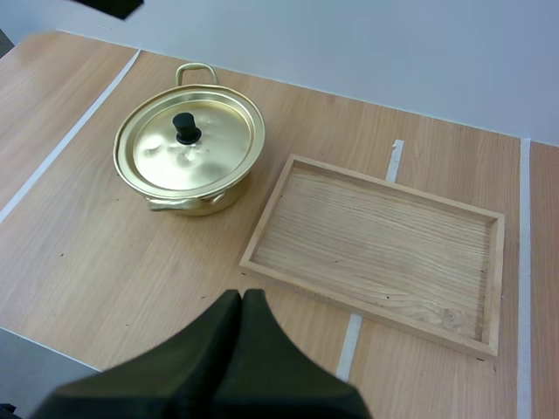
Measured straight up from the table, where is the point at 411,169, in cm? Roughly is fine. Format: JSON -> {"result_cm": 0}
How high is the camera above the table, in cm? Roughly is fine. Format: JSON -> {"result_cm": 36}
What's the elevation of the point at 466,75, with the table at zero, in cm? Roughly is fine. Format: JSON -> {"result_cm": 8}
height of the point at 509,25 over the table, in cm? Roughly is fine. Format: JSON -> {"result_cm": 14}
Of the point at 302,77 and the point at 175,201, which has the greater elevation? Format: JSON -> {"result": "point at 175,201"}
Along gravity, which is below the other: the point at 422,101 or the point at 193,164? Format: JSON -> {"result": "point at 422,101"}
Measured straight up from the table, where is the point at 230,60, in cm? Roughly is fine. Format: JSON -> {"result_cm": 2}
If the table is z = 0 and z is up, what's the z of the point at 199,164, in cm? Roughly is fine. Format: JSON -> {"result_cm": 7}
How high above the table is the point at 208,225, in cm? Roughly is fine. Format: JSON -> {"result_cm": 0}
